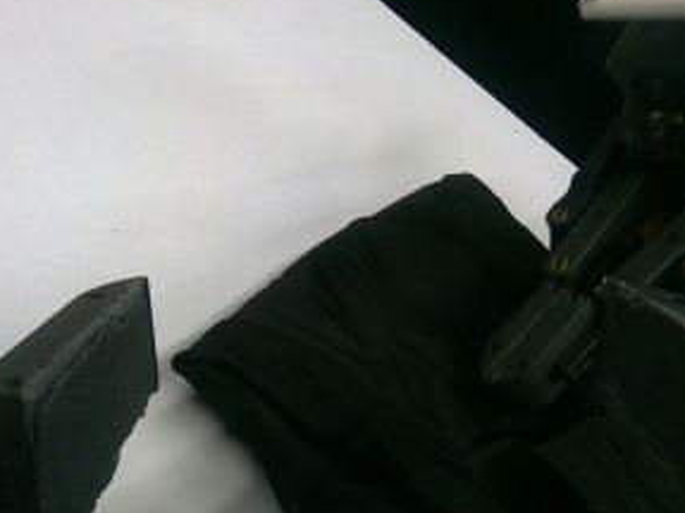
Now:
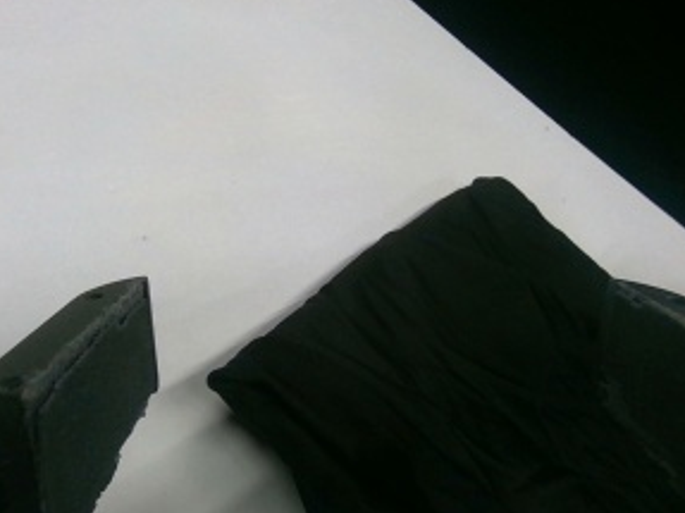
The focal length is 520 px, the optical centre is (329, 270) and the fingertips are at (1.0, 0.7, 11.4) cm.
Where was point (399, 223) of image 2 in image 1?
[367, 213]
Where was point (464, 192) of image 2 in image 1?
[431, 186]
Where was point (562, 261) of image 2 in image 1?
[517, 247]
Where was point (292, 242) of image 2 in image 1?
[259, 230]
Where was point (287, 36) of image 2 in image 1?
[262, 38]
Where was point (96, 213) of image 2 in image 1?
[69, 206]
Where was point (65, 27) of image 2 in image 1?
[48, 29]
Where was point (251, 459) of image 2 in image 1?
[219, 441]
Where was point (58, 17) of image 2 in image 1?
[41, 20]
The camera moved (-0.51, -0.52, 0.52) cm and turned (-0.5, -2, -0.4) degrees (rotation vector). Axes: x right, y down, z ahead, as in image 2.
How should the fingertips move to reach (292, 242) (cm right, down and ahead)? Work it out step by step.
Same point in image 1: (259, 230)
Lens distortion: small, but there's too little parallax to triangulate reliably
Depth ≈ 19.3 cm
Right of the camera = (x − centre x) × depth ÷ focal length = (292 − 329) × 19.3 ÷ 520 = -1.4 cm
Down from the camera = (y − centre y) × depth ÷ focal length = (242 − 270) × 19.3 ÷ 520 = -1.0 cm
From the fingertips = (right, down, depth) − fingertips = (-1.4, -1.0, 19.3) − (1.0, 0.7, 11.4) = (-2.4, -1.7, 7.9) cm
Between the fingers? no
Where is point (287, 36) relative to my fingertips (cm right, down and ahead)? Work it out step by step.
Same point in image 1: (262, 38)
Lens distortion: small
Corrected for the turn = (262, 38) rotated by (0.5, 2, 0.4) degrees = (282, 33)
Parallax in x = 282 − 287 = -5 px, too small to triangulate
Depth ≈ 31.0 cm
Right of the camera = (x − centre x) × depth ÷ focal length = (287 − 329) × 31.0 ÷ 520 = -2.5 cm
Down from the camera = (y − centre y) × depth ÷ focal length = (36 − 270) × 31.0 ÷ 520 = -13.9 cm
From the fingertips = (right, down, depth) − fingertips = (-2.5, -13.9, 31.0) − (1.0, 0.7, 11.4) = (-3.5, -14.6, 19.6) cm
Between the fingers? no
